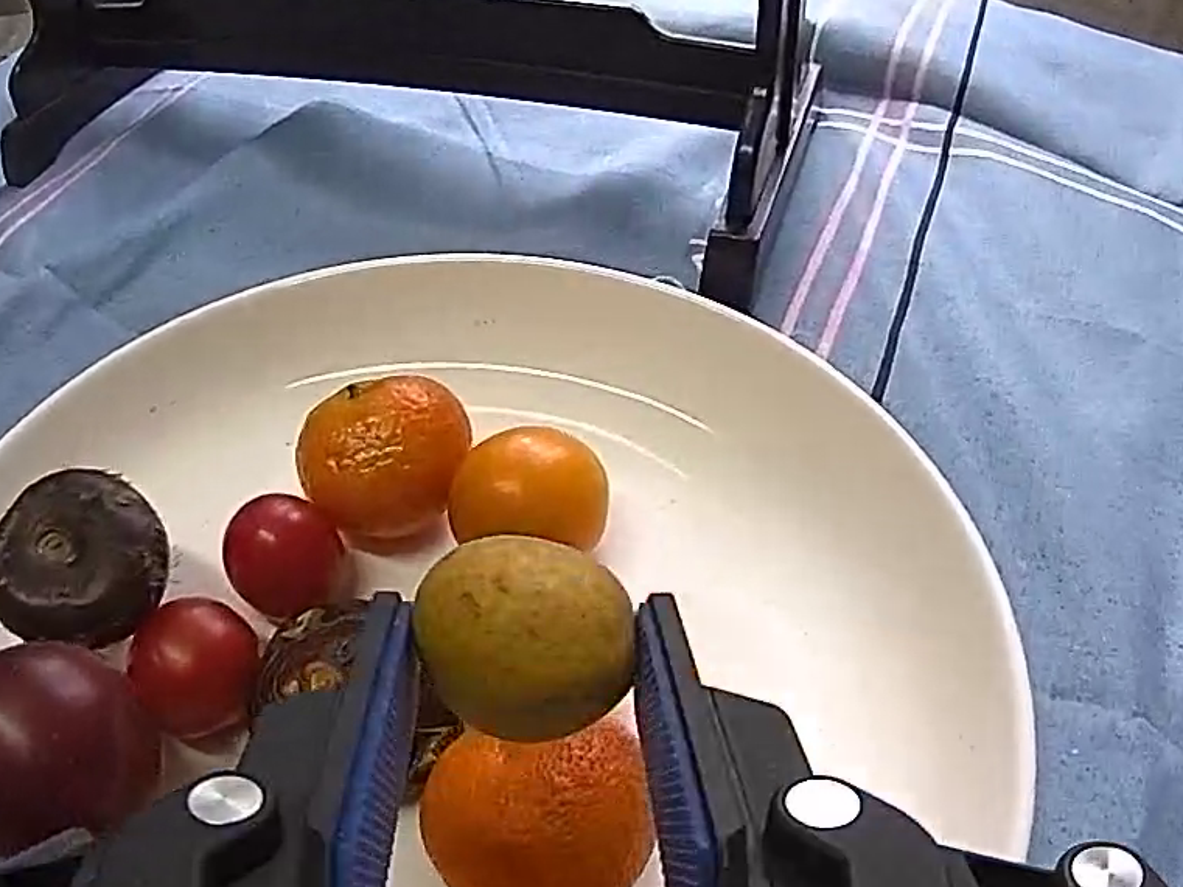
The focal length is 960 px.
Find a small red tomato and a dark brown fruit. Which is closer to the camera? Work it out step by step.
Small red tomato: at (283, 553), depth: about 20.5 cm
Dark brown fruit: at (75, 553), depth: about 18.4 cm
Comparison: 18.4 < 20.5
Answer: dark brown fruit
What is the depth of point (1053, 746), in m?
0.184
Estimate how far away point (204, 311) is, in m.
0.261
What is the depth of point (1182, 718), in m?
0.183
